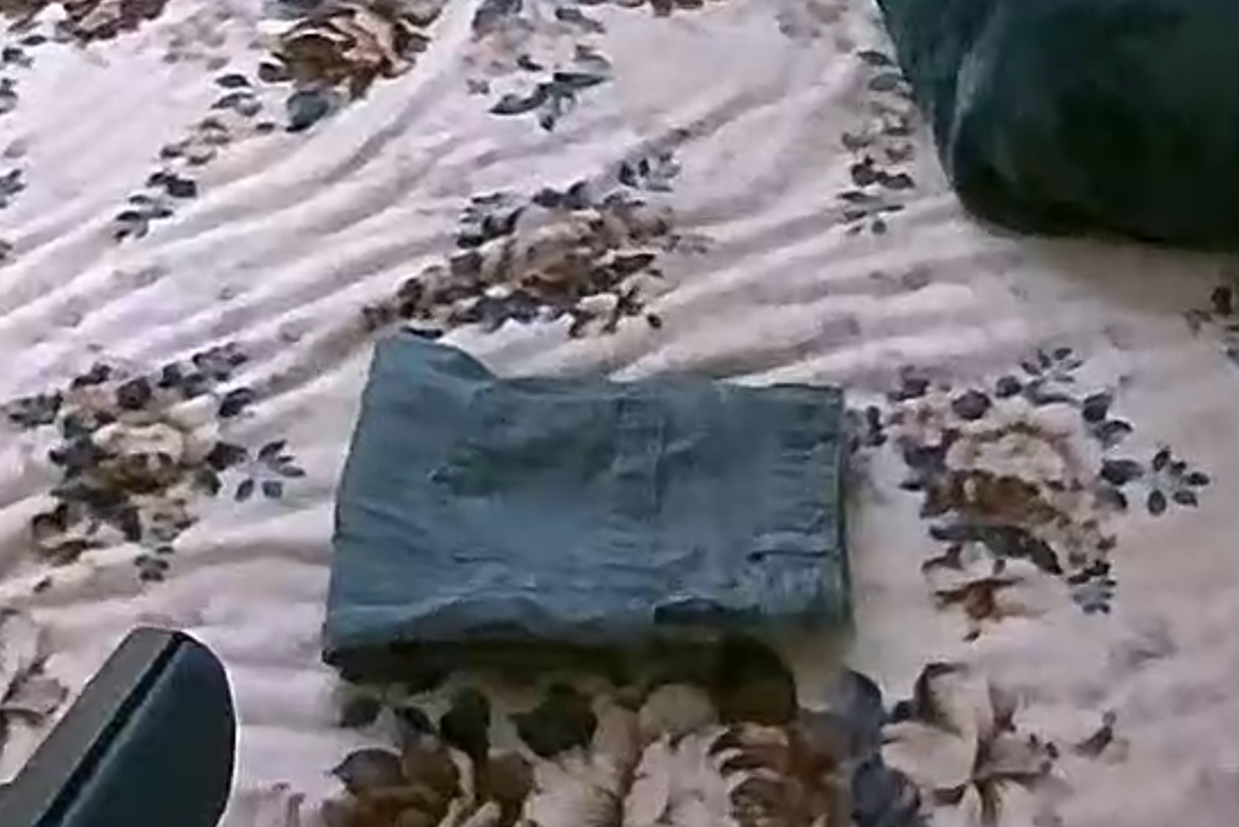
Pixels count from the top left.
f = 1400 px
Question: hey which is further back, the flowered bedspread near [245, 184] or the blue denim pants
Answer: The flowered bedspread.

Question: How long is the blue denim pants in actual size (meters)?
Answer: 0.333m.

